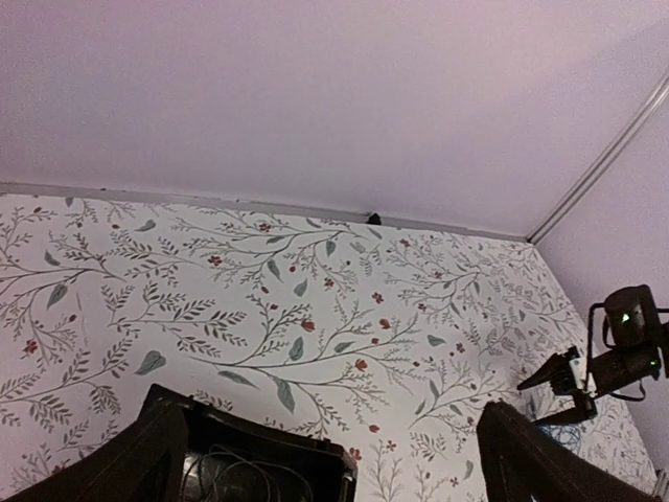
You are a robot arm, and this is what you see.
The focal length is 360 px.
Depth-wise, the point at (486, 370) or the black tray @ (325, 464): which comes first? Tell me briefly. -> Closer: the black tray @ (325, 464)
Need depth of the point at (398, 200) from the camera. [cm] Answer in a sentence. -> The depth is 60.1 centimeters.
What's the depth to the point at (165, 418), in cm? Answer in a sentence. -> It's about 8.3 centimeters away.
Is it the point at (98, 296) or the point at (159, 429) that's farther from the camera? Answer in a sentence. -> The point at (98, 296) lies farther out.
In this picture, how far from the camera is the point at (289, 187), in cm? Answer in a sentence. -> Its depth is about 50.5 centimeters.
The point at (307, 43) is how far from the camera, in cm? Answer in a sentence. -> The depth is 34.4 centimeters.
